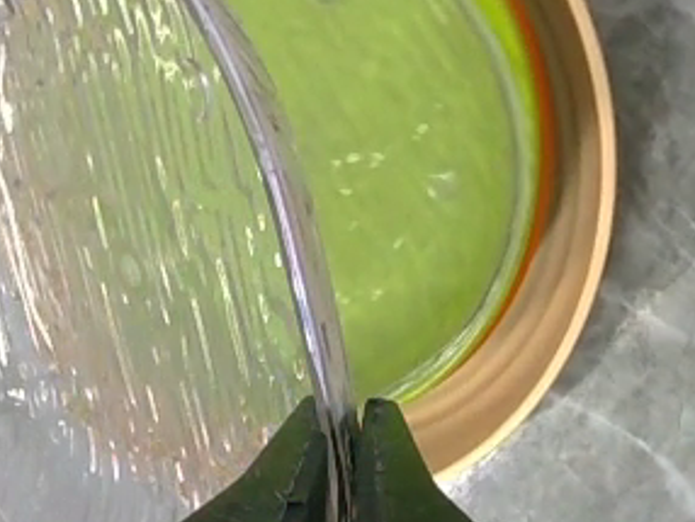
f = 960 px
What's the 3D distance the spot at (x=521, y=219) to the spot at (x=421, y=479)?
12.5 cm
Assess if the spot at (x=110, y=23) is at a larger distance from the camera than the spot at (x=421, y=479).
yes
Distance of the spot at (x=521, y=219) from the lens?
22.1 cm
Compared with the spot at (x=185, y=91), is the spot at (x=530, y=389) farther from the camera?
yes
